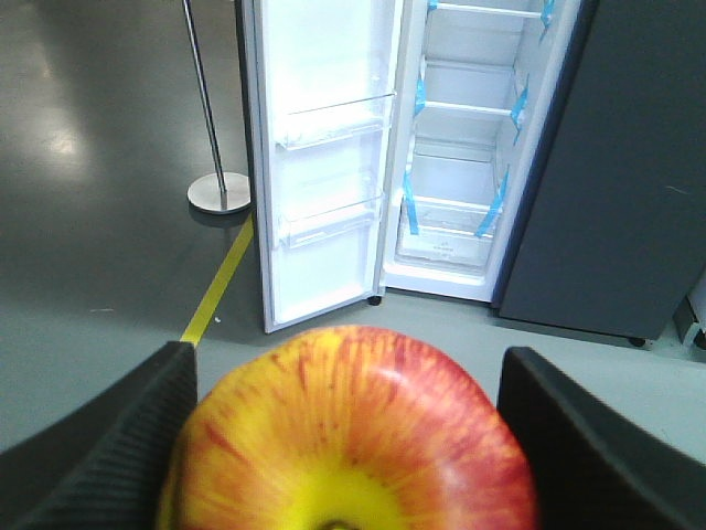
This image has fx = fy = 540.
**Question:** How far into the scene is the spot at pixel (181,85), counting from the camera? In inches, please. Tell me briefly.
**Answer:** Along the camera's viewing axis, the spot at pixel (181,85) is 119.9 in out.

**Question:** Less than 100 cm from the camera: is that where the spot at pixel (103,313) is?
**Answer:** nope

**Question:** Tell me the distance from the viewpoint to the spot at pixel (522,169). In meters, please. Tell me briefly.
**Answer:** In camera coordinates, the spot at pixel (522,169) has a depth of 1.463 m.

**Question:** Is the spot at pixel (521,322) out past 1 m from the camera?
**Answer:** yep

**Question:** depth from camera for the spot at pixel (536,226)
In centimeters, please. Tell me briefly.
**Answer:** Measured from the camera, the spot at pixel (536,226) is 146.3 cm away.

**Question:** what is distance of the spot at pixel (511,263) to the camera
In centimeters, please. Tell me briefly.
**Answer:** The camera sees the spot at pixel (511,263) at a depth of 158.3 cm.

